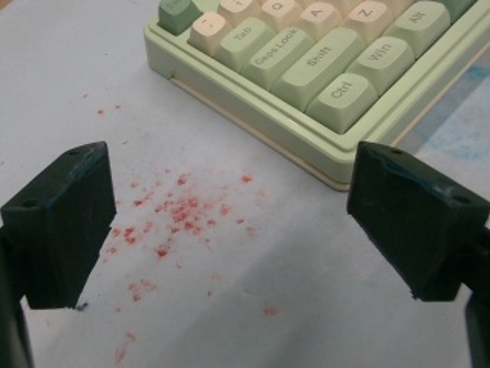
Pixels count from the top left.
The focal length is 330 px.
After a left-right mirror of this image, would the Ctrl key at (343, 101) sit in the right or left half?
left
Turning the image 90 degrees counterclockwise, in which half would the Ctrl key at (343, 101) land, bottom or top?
top
